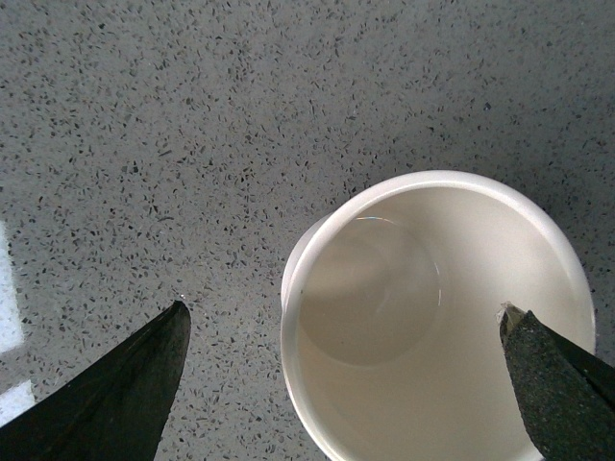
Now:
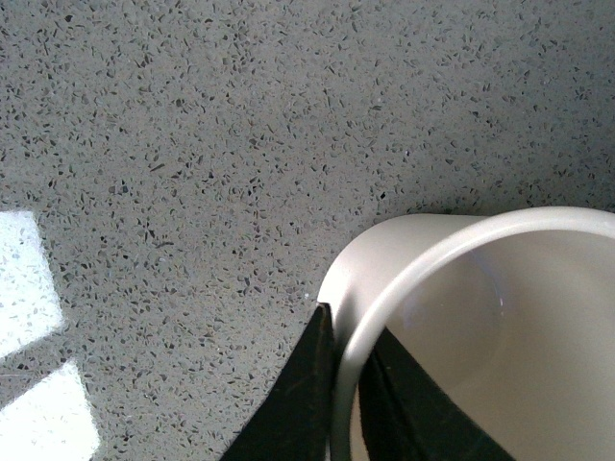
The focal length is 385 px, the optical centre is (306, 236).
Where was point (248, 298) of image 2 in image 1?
[235, 270]
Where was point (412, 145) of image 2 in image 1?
[380, 150]
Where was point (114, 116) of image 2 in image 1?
[132, 108]
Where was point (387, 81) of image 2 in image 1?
[361, 97]
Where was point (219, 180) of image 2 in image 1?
[217, 167]
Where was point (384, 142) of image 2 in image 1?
[357, 146]
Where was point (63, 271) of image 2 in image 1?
[74, 236]
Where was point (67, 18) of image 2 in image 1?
[101, 26]
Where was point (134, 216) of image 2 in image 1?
[141, 193]
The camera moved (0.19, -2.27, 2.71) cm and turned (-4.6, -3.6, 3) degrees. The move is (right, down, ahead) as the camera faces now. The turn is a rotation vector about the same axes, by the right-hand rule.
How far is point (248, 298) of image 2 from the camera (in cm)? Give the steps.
Match in image 1: (235, 270)
Lens distortion: small
Corrected for the turn = (235, 270) rotated by (4.6, 3.6, -3) degrees = (261, 242)
Shift in y = 242 − 298 = -56 px
Pixels from centre = 242 − 236 = 6 px
Depth = (focal length × move down − pixels from centre × move ahead) / shift = (385 × (-2.27) − 6 × 2.71) / (-56) = (-873.95 − 16.26) / (-56) = -890.21 / (-56) = 15.9 cm
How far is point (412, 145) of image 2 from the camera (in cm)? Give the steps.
Match in image 1: (380, 150)
Lens distortion: small
Corrected for the turn = (380, 150) rotated by (4.6, 3.6, -3) degrees = (402, 111)
Shift in y = 111 − 145 = -34 px
Pixels from centre = 111 − 236 = -125 px
Depth = (focal length × move down − pixels from centre × move ahead) / shift = (385 × (-2.27) − (-125) × 2.71) / (-34) = (-873.95 − (-338.75)) / (-34) = -535.2 / (-34) = 15.7 cm
